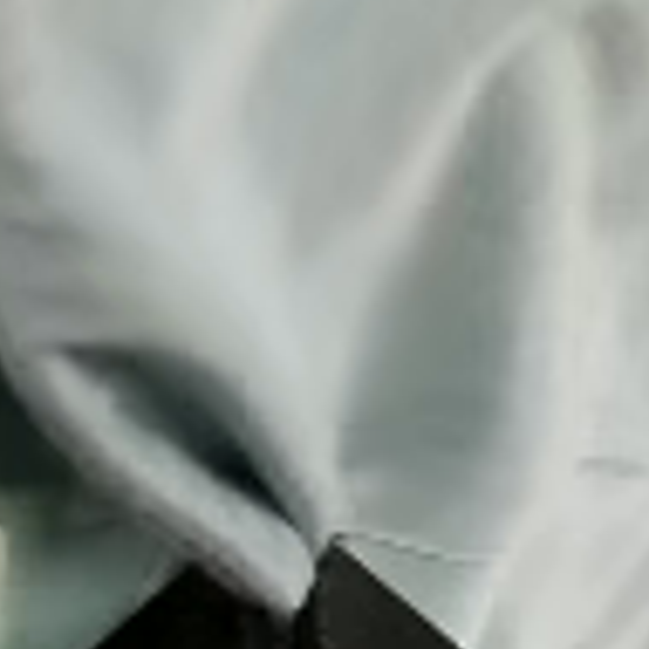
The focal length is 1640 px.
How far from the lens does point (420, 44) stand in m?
0.165

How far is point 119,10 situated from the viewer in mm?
135

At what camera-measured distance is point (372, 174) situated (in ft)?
0.558

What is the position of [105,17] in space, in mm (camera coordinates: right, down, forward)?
(-18, -25, 134)

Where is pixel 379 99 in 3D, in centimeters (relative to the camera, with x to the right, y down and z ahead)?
(0.5, -2.3, 16.5)

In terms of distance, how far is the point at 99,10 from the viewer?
0.133m

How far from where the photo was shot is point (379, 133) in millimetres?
167

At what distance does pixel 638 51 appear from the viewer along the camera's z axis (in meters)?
0.193

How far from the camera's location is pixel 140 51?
13.8 cm

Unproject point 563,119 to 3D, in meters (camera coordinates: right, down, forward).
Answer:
(0.027, -0.023, 0.185)

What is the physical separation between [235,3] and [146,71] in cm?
1.1

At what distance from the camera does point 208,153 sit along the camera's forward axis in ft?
0.493

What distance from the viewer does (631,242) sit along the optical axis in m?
0.214
